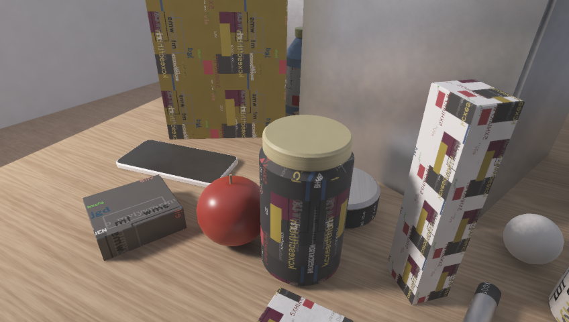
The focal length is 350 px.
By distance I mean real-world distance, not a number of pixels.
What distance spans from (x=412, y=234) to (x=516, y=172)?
0.782 feet

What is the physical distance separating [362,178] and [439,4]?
0.631 ft

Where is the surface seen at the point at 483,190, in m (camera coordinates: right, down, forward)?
(0.141, 0.021, 0.248)

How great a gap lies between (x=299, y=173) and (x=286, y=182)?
0.012 m

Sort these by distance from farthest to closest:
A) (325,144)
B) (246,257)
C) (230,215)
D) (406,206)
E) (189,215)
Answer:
(189,215), (246,257), (230,215), (406,206), (325,144)

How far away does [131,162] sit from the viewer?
0.478 metres

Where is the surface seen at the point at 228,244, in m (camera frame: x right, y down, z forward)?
(-0.054, 0.080, 0.336)

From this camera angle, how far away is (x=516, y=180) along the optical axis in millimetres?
455

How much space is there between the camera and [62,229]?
0.375m

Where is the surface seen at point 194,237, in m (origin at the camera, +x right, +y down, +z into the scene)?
(-0.095, 0.081, 0.368)

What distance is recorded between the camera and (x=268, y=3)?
1.511ft

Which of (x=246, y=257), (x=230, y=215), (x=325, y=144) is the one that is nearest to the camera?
(x=325, y=144)

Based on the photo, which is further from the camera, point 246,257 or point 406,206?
point 246,257

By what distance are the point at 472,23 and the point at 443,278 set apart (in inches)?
8.89

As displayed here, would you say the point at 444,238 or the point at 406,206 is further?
the point at 406,206

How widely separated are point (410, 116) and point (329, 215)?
7.24 inches

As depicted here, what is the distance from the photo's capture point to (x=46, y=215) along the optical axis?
394 millimetres

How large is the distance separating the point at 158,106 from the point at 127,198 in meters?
0.329

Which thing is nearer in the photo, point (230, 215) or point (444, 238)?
point (444, 238)

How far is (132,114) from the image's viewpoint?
2.069 feet

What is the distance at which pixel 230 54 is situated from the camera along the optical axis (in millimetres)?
491

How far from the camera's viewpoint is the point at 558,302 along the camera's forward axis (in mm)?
287

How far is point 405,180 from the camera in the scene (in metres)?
0.427
